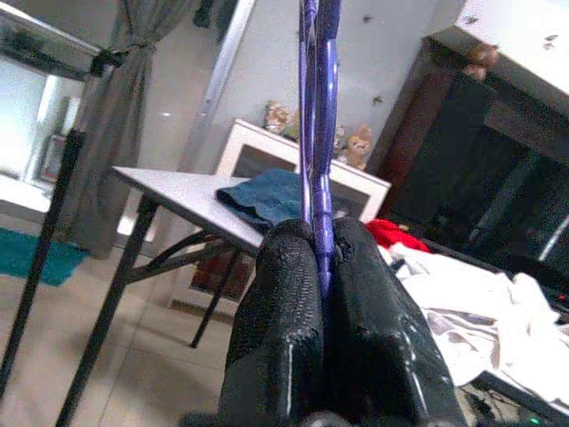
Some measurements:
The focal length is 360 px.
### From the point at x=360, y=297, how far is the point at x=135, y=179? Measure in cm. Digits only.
68.8

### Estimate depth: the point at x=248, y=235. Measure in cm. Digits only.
63.0

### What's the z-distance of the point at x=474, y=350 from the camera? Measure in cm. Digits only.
50.4

